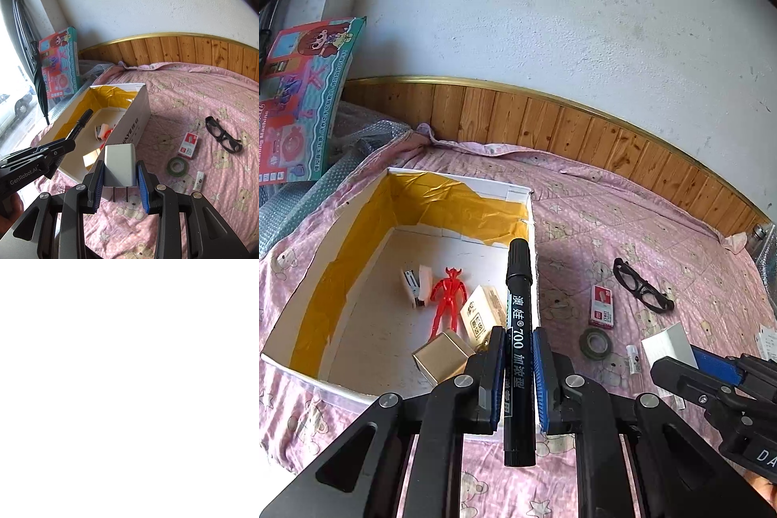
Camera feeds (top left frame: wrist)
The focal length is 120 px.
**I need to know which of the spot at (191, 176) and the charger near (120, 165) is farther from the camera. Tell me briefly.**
The spot at (191, 176), by depth.

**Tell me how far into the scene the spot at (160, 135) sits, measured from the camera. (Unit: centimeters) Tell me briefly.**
Looks like 35.1cm.

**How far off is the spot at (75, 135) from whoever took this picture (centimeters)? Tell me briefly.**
Roughly 17.6cm from the viewpoint.

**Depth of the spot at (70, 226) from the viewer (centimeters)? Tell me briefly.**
The depth is 4.1cm.

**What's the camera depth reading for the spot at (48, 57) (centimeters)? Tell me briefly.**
I'd estimate 59.8cm.

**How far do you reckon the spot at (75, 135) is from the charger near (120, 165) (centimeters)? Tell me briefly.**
Around 10.3cm.

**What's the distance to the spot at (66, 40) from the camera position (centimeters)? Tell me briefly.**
I'd say 56.0cm.

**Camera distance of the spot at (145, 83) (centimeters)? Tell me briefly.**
Around 55.1cm.

